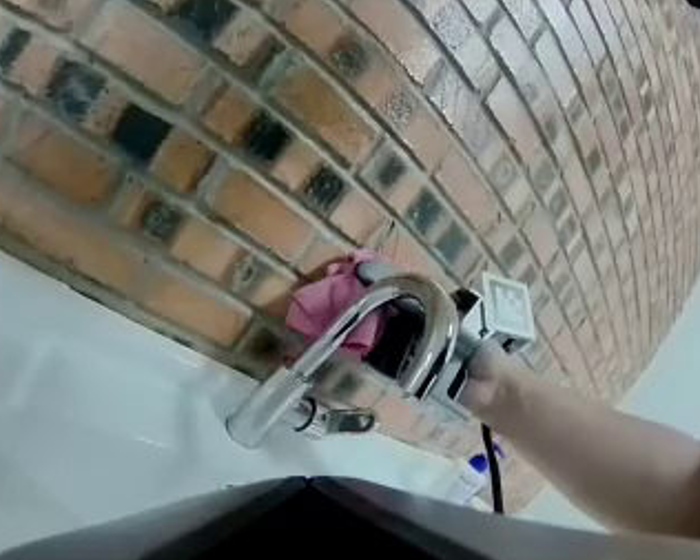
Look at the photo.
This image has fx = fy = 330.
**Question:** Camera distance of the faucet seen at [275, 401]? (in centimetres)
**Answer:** About 32.9 cm from the camera.

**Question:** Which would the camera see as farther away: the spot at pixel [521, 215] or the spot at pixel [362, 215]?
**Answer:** The farther one is the spot at pixel [521, 215].

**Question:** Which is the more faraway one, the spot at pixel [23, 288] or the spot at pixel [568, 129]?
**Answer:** The spot at pixel [568, 129], I'd say.

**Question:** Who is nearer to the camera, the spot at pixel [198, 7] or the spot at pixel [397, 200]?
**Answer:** The spot at pixel [198, 7] is nearer.

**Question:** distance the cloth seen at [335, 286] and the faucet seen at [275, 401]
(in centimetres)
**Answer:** The distance is about 13.8 cm.

